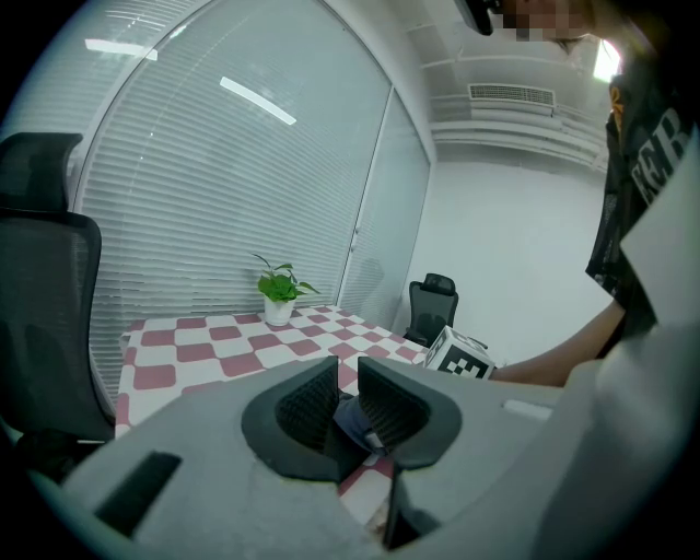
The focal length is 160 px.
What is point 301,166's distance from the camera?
1.863 ft

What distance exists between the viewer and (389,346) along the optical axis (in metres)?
0.56

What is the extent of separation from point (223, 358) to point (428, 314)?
1539mm

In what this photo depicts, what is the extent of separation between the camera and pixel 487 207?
1.51m

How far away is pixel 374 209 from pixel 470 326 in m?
1.61

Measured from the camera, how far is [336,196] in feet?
2.46

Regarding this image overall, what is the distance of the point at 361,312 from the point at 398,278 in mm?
646

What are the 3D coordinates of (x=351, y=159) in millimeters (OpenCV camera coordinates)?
(4, -626, 750)

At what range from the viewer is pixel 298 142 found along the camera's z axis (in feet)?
1.70

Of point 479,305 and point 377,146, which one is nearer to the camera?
point 377,146

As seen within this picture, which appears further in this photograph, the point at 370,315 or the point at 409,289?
the point at 409,289

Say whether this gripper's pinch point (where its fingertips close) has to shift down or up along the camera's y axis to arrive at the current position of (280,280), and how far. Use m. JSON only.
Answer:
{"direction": "up", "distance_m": 0.048}

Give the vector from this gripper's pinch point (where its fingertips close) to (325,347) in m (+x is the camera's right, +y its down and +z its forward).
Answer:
(-0.084, 0.149, 0.354)

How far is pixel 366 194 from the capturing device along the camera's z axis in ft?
2.95

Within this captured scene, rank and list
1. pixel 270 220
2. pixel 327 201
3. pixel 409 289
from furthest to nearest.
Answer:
pixel 409 289 > pixel 327 201 > pixel 270 220

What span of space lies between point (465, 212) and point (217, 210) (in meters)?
2.19

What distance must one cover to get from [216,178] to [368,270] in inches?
37.73

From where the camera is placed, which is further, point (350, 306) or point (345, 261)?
point (350, 306)

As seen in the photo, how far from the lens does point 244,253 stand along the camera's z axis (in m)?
0.51

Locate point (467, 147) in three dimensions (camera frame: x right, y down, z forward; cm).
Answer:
(159.4, -180.7, 161.3)

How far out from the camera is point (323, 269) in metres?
0.81

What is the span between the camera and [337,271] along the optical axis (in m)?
0.90

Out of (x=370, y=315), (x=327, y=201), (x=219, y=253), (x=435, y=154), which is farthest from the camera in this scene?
(x=435, y=154)

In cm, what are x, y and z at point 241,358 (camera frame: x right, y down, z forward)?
(-24.9, 18.0, 31.3)

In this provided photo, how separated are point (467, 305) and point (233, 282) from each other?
6.605ft

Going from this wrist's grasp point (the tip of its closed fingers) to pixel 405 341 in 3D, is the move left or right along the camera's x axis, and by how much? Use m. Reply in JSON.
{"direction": "right", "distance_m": 0.210}

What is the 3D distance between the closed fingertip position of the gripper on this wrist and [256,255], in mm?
513
